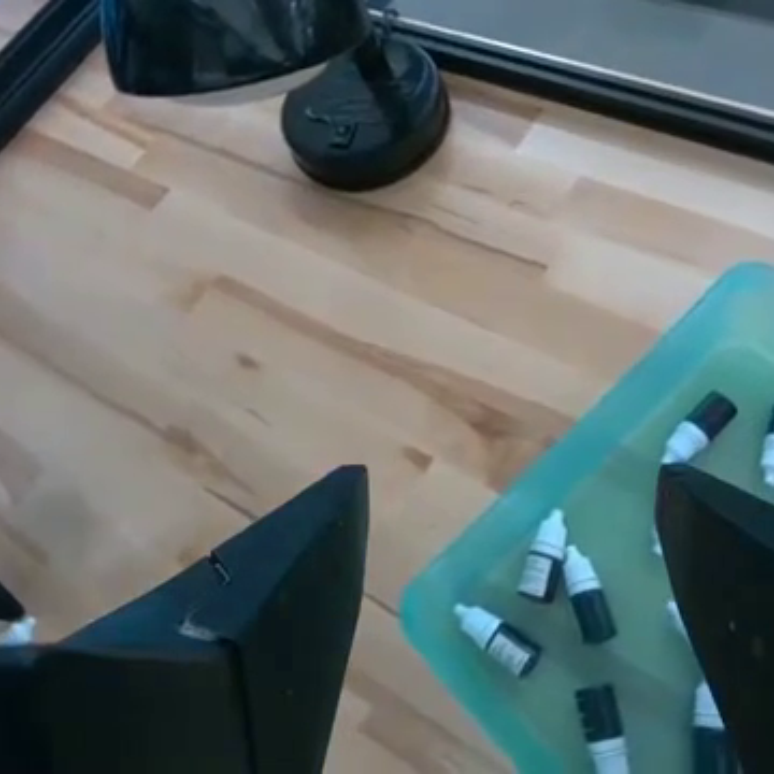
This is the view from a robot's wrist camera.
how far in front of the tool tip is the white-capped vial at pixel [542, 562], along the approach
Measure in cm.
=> 21.9 cm more.
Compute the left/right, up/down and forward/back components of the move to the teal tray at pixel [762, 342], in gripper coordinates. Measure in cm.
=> It's 16.1 cm right, 6.4 cm down and 28.7 cm forward in the gripper's frame.
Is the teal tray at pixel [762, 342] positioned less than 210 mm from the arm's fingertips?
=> nope
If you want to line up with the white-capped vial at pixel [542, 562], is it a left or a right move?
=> I'm going with right.
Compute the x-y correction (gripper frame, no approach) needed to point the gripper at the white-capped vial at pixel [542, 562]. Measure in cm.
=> Move 3.2 cm right and 16.4 cm down.
